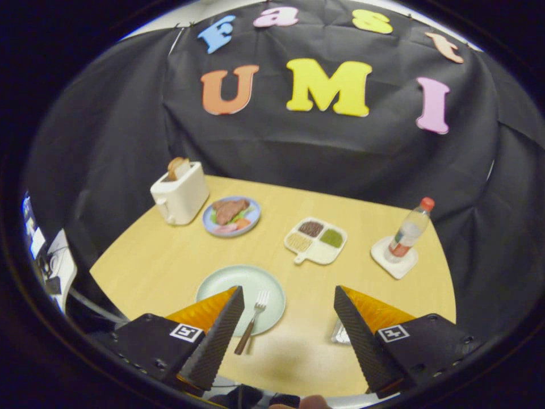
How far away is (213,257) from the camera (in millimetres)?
461

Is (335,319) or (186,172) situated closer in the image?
(335,319)

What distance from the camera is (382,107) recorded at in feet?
1.66

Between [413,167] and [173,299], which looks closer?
[173,299]

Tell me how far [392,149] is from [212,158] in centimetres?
83.2

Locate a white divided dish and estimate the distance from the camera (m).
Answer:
[317,240], 0.491 m

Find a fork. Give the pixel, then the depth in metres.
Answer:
(253,319), 0.295 metres

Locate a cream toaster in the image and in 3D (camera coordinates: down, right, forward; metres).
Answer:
[180,193], at (-0.037, -0.270, 0.486)

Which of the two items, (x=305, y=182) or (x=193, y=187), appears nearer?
(x=193, y=187)

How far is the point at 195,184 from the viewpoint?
56.6 cm

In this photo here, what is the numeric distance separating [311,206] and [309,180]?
0.18 m

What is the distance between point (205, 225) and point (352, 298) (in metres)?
0.51

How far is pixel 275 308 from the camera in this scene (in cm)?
31.7

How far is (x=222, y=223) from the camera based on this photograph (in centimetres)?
53.9

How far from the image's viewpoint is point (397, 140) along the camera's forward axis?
1.836 ft

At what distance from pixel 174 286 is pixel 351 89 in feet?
3.03

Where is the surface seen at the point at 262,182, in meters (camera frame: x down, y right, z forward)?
(-0.120, -0.049, 0.876)

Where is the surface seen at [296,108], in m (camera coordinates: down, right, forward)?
(-0.439, 0.082, 0.627)

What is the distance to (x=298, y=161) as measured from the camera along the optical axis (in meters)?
0.76

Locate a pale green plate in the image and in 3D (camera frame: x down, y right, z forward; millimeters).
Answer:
(246, 283), at (205, -64, 381)

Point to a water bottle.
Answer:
[409,232]

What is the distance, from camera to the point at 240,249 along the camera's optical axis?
0.49m
